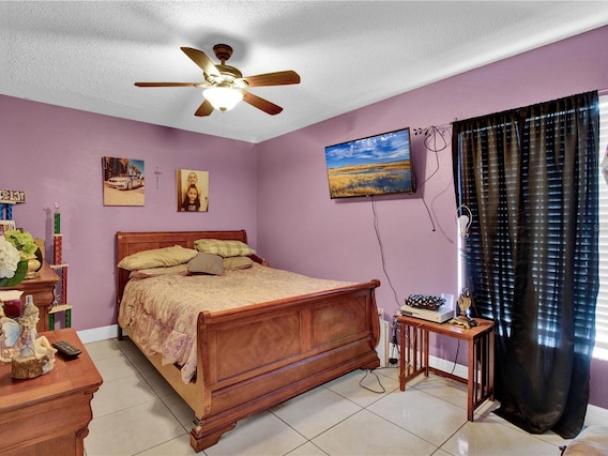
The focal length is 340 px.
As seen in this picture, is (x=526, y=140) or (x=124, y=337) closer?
(x=526, y=140)

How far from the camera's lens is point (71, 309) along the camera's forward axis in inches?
135

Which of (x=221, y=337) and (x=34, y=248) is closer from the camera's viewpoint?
(x=34, y=248)

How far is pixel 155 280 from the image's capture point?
10.8ft

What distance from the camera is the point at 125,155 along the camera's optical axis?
3.83 metres

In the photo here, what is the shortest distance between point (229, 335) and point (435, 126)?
7.96 ft

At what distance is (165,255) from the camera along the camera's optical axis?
3.70m

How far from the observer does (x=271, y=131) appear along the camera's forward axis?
451cm

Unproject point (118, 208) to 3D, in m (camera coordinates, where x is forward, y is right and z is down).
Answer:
(3.80, -2.13, -0.23)

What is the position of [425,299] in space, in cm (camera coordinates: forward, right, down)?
(273, 96, 56)

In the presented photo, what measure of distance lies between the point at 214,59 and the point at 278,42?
519 mm

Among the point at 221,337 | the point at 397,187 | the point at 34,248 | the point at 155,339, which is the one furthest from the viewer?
the point at 397,187

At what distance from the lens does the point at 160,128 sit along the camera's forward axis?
4091mm

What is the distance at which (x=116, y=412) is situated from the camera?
2325 millimetres

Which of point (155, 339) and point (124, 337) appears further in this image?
point (124, 337)

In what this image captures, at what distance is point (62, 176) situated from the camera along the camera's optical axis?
3.43 m

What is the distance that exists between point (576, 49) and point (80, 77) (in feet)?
12.1

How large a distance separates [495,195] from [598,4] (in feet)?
3.98

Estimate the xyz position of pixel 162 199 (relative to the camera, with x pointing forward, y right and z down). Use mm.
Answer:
(4119, -1757, -351)

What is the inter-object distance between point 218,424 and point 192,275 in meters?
1.89

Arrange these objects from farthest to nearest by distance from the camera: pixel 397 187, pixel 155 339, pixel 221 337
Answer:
pixel 397 187 > pixel 155 339 > pixel 221 337

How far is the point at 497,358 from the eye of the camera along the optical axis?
259 centimetres

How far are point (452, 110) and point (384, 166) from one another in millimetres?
714
